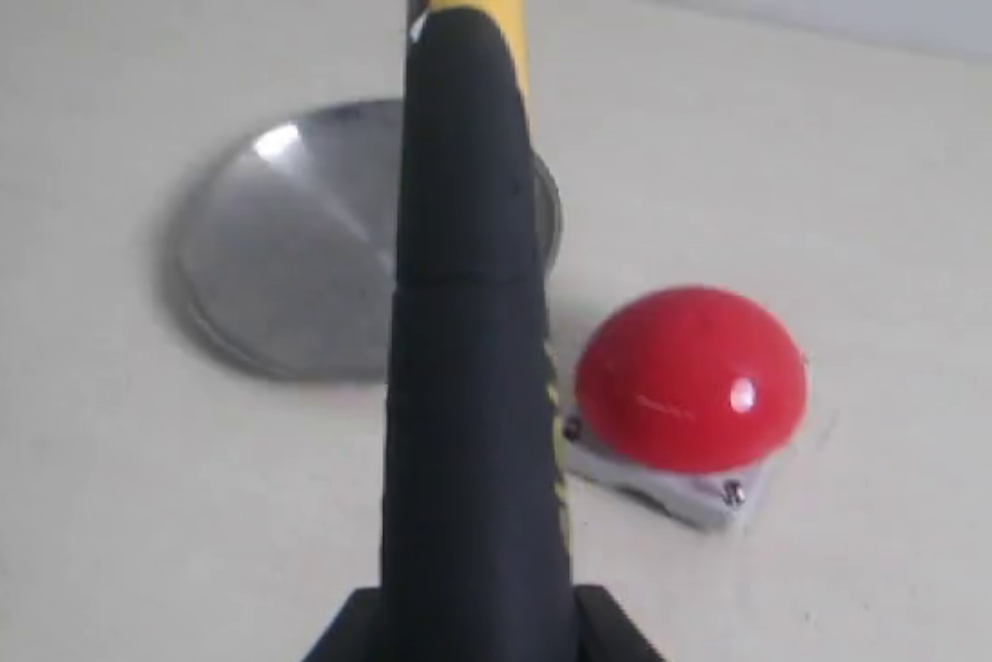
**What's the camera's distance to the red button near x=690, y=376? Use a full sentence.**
From the viewpoint of this photo, the red button near x=690, y=376 is 34.2 centimeters away.

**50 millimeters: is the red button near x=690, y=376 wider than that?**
yes

